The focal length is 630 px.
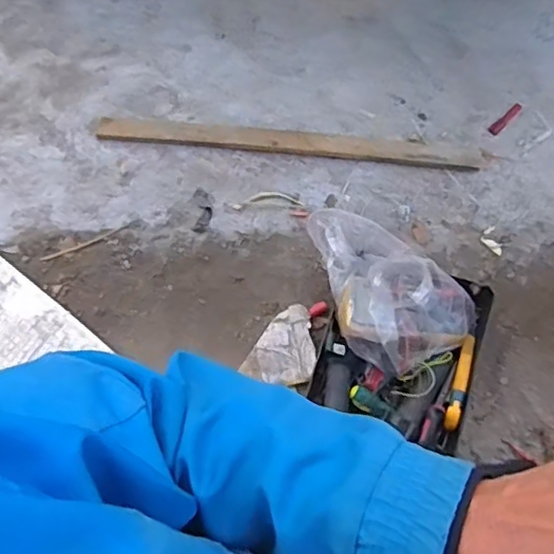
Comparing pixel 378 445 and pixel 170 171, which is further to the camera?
pixel 170 171

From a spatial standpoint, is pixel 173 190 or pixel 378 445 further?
pixel 173 190

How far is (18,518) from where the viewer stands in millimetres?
223

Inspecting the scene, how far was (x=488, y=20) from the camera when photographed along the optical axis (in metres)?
1.13

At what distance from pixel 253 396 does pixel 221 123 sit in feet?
2.57

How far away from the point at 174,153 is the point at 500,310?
0.60m

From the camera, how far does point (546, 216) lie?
3.334 ft

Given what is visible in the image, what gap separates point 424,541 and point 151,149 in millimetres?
926

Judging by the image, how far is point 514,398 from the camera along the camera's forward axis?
36.77 inches

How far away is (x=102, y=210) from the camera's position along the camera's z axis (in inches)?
43.18

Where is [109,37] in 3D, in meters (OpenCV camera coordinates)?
(-0.312, -0.445, 1.177)

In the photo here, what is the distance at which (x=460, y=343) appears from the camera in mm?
901

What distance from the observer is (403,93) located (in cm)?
110.0

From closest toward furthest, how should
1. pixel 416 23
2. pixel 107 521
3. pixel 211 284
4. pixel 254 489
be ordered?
pixel 107 521, pixel 254 489, pixel 211 284, pixel 416 23

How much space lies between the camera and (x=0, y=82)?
1159mm

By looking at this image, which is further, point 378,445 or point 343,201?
point 343,201

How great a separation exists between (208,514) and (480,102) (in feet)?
3.04

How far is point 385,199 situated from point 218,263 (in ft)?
0.96

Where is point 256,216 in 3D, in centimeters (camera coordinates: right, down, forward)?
(-3.3, -10.1, 105.8)

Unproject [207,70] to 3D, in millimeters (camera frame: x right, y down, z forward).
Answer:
(-124, -369, 1127)

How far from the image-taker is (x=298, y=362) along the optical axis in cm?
95.3

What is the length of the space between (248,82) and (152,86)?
17.2 centimetres

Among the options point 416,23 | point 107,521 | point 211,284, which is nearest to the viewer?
point 107,521
